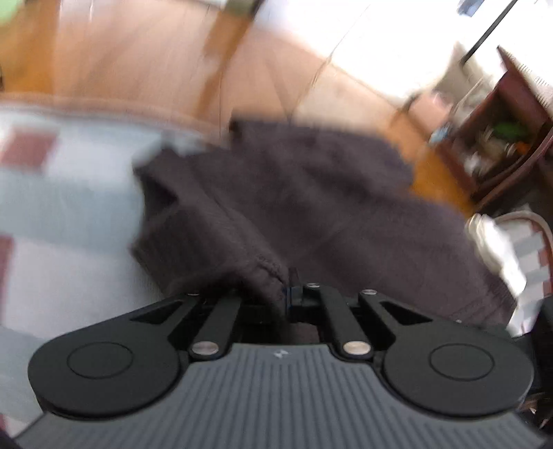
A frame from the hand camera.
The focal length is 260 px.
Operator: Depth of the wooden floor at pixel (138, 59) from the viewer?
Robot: 31.2 cm
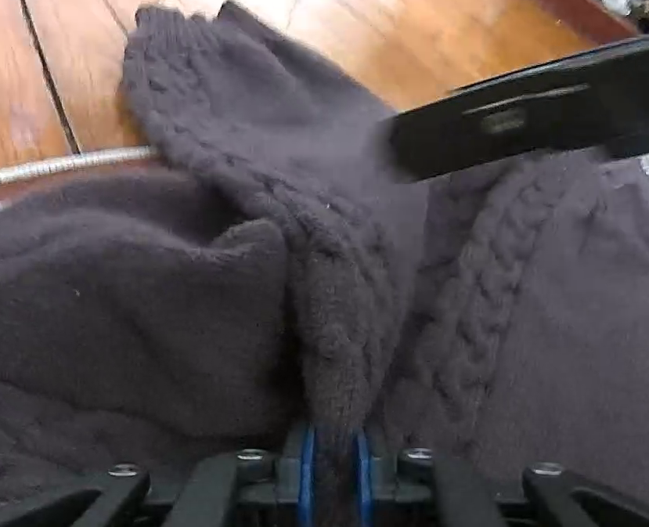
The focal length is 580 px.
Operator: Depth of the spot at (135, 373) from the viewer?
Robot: 15.2 cm
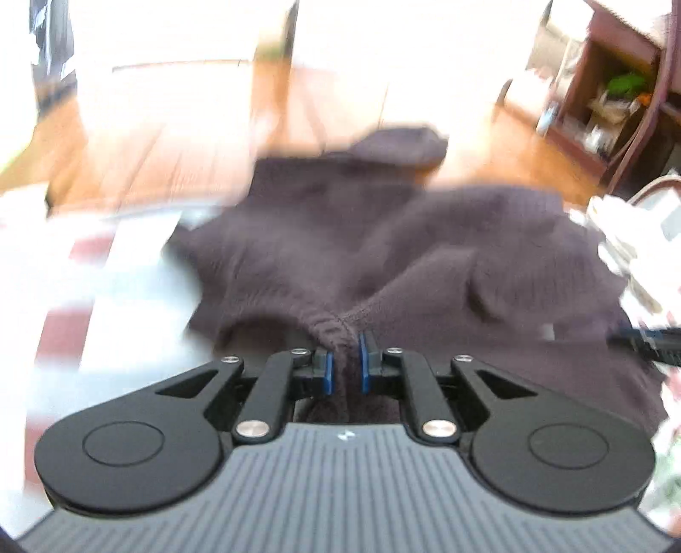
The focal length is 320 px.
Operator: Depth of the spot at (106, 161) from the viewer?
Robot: 46.1 cm
